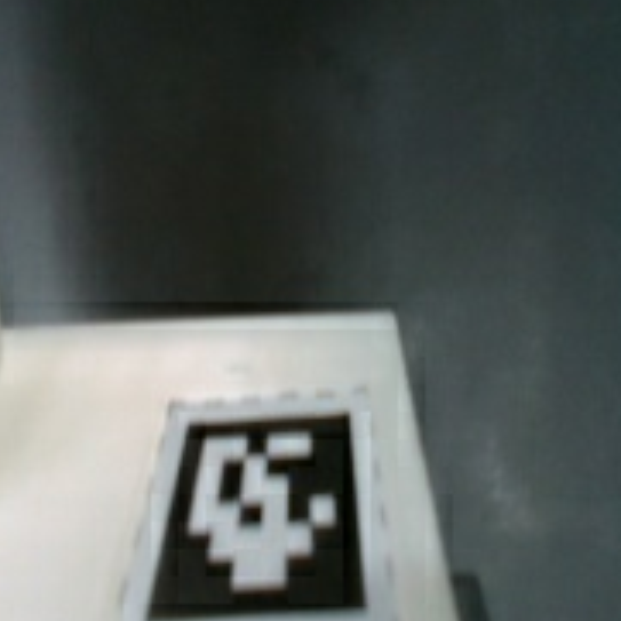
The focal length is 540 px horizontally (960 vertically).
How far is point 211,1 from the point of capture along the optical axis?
123mm

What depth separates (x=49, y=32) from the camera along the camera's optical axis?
4.96 inches

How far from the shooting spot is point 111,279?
0.141 metres

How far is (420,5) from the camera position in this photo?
12.2cm

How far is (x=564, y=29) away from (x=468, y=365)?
51mm

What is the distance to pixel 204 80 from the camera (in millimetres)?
127

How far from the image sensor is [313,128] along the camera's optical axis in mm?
129

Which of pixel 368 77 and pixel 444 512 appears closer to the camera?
pixel 368 77

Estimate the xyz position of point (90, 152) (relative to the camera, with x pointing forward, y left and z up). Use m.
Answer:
(0.132, 0.053, 0.021)

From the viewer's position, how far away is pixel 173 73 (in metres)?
0.127

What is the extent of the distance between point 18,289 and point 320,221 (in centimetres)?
7.9

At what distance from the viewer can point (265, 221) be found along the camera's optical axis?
0.135 meters

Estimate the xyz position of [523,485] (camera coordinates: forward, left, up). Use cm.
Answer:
(15.2, -6.0, -2.8)

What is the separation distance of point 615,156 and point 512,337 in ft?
0.112

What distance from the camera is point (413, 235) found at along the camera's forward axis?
0.135 m

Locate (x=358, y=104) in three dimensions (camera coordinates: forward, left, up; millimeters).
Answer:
(128, -11, 27)

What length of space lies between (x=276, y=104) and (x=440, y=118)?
3.9 centimetres

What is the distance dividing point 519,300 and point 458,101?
3.4cm
